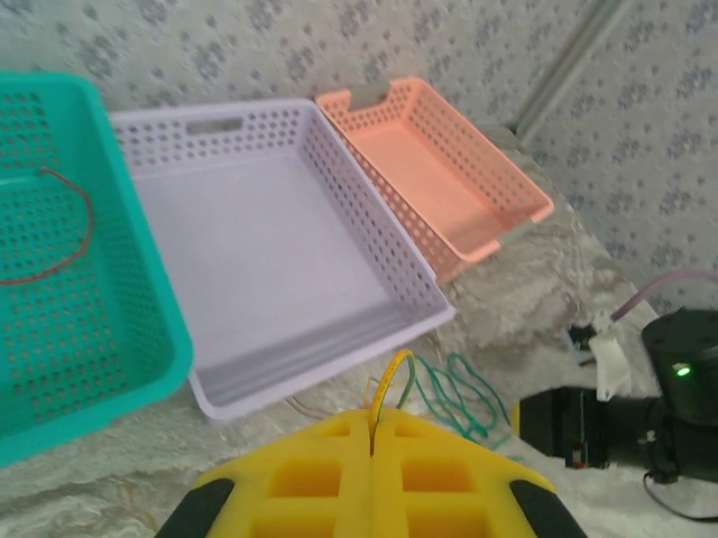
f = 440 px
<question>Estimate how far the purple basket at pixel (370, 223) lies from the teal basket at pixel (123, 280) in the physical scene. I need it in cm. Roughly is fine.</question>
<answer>26cm</answer>
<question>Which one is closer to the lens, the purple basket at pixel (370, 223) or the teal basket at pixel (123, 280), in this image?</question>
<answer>the teal basket</answer>
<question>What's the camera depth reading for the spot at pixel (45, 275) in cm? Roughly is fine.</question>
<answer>41cm</answer>
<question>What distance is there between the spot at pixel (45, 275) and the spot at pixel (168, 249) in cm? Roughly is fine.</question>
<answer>11cm</answer>
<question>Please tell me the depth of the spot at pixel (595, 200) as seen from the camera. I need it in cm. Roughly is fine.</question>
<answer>79cm</answer>
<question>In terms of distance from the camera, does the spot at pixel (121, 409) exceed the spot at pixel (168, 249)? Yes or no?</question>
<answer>no</answer>
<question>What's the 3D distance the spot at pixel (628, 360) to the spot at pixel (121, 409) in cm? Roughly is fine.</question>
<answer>60cm</answer>
